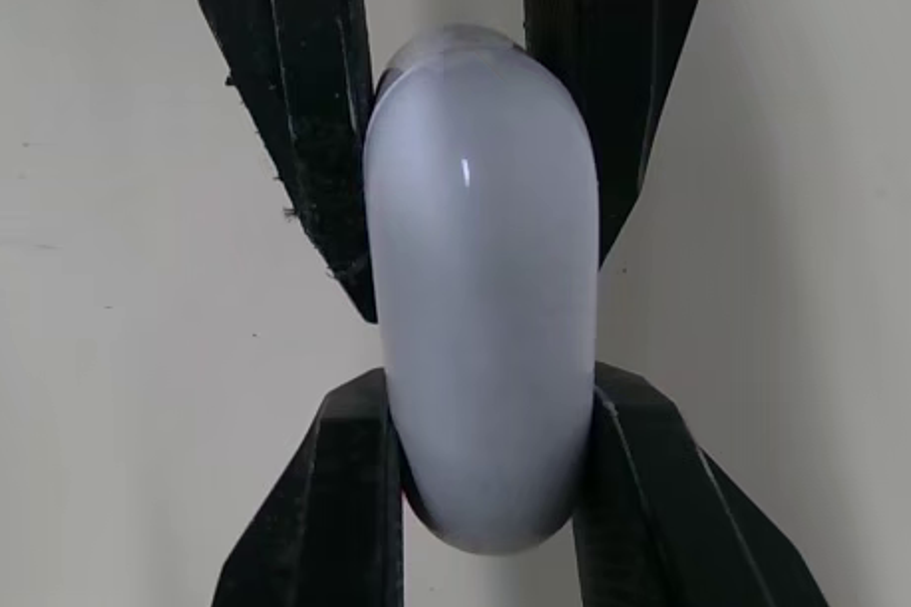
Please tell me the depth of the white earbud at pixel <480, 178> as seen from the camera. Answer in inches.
2.6 in

